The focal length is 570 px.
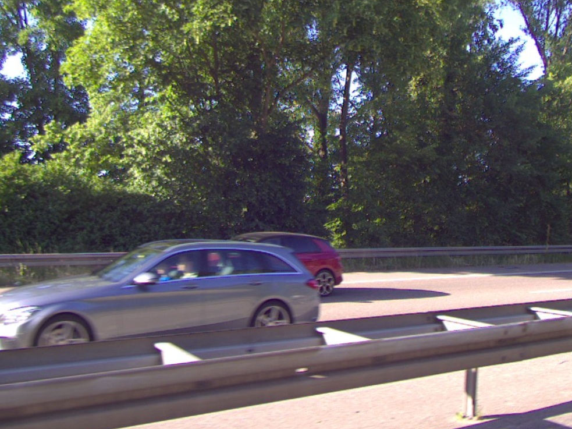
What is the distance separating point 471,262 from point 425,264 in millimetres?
2781

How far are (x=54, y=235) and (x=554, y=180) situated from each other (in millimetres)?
23995

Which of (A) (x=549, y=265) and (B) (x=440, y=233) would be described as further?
(B) (x=440, y=233)

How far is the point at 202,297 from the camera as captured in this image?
7.59 metres

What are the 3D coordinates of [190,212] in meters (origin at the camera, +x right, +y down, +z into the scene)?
(-3.28, -0.06, 19.52)

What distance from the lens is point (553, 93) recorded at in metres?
29.4

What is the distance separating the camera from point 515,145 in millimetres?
29471

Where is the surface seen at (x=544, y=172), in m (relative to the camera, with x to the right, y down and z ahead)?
(12.03, -1.91, 27.00)

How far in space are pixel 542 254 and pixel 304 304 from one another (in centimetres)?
2082

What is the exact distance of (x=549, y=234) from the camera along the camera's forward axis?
28.8 m

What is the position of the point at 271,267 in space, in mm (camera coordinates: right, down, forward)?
(-226, 762, 8547)

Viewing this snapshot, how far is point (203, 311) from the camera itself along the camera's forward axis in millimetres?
7643

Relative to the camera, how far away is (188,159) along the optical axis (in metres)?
19.4

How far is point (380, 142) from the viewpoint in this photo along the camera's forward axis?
24.3m

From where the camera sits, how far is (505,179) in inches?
1072

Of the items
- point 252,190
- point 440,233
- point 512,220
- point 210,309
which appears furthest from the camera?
point 512,220

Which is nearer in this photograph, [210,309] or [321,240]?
[210,309]

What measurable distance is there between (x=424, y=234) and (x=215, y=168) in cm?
987

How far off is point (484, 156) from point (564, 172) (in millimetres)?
7599

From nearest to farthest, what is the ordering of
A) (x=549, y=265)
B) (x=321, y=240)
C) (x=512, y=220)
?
(x=321, y=240), (x=549, y=265), (x=512, y=220)

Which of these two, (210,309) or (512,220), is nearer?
(210,309)

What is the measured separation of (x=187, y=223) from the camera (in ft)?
65.2

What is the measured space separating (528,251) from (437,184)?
16.0 ft
